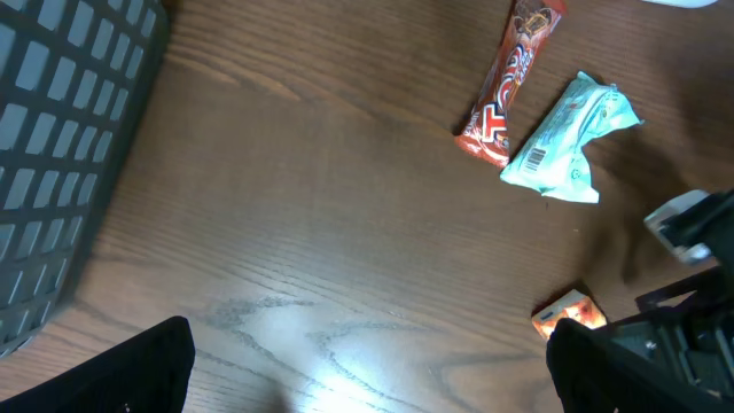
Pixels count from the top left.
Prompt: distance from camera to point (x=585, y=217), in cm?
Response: 36.7 cm.

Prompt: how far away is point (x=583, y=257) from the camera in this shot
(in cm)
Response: 36.7 cm.

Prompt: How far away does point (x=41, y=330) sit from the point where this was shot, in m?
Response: 0.328 m.

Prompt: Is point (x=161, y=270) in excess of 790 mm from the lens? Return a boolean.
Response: False

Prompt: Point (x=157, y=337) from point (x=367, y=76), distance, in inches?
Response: 12.7 in.

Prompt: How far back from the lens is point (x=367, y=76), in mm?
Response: 360 mm.

